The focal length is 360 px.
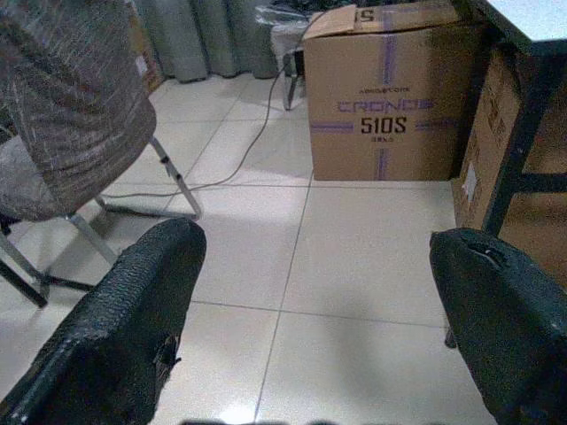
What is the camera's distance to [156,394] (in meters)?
0.07

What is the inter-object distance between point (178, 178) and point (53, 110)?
1.632 feet

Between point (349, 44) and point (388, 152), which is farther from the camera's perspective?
point (388, 152)

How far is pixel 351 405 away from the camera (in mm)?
797

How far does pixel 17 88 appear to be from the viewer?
0.65 metres

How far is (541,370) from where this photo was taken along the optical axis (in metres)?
0.06

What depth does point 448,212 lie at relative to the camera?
1159 millimetres

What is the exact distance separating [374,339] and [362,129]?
652 millimetres

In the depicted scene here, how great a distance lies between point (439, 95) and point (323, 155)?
41.7 centimetres

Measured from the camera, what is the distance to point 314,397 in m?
0.82

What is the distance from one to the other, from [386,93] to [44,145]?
2.910 ft

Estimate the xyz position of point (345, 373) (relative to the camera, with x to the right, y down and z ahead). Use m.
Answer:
(0.139, 0.379, 0.849)

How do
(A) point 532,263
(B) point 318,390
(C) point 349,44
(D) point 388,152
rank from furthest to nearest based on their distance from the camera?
1. (D) point 388,152
2. (C) point 349,44
3. (B) point 318,390
4. (A) point 532,263

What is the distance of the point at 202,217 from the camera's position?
1.31 metres

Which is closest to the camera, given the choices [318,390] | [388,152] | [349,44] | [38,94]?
[38,94]

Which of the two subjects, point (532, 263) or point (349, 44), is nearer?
point (532, 263)

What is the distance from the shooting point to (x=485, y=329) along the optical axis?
7.5cm

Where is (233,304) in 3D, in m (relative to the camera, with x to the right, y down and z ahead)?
(-0.151, 0.261, 1.027)

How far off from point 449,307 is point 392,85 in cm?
107.3

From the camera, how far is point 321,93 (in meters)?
1.13

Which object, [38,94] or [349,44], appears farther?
[349,44]

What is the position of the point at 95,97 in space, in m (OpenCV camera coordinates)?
(-0.407, -0.243, 0.766)

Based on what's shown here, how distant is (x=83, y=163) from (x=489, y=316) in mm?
899
